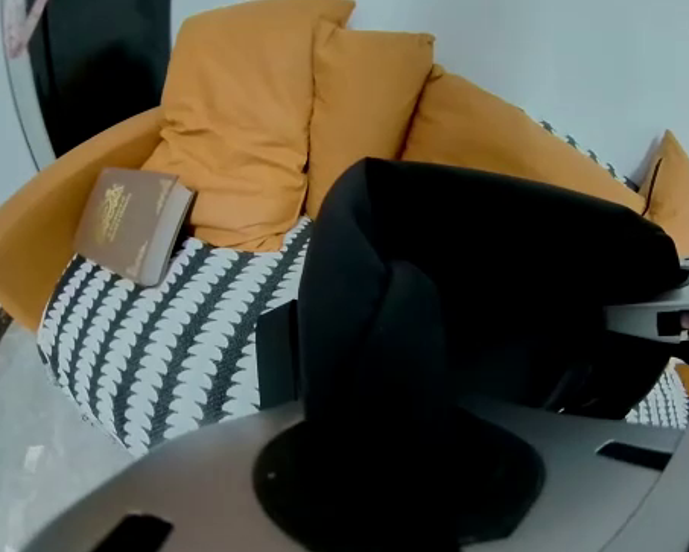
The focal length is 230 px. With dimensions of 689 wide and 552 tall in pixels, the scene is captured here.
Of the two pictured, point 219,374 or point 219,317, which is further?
point 219,317

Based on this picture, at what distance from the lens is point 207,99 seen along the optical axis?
31.6 cm

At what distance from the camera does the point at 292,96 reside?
31.5 centimetres

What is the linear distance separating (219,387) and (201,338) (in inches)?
2.64

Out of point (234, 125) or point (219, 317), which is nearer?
point (219, 317)

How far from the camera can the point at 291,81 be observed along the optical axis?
0.993 feet

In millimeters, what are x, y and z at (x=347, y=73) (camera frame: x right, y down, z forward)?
(-7, -301, 278)

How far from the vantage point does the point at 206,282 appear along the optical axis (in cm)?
31.7

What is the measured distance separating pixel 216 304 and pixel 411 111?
40.1cm

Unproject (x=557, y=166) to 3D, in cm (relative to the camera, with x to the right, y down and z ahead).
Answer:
(31.4, -17.0, 23.6)

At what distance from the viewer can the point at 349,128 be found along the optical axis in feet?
1.048

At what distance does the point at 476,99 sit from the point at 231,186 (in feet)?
1.311

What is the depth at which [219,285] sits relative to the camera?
0.318 m

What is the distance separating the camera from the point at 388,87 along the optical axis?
0.278 metres

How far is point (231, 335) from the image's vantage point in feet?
0.902

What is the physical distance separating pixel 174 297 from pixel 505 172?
503mm

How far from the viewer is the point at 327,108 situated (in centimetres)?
31.4

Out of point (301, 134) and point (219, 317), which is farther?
point (301, 134)

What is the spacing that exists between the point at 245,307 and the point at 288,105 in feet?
1.038

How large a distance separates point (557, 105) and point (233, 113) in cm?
61.4

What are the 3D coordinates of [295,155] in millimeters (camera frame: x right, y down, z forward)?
(-87, -201, 364)
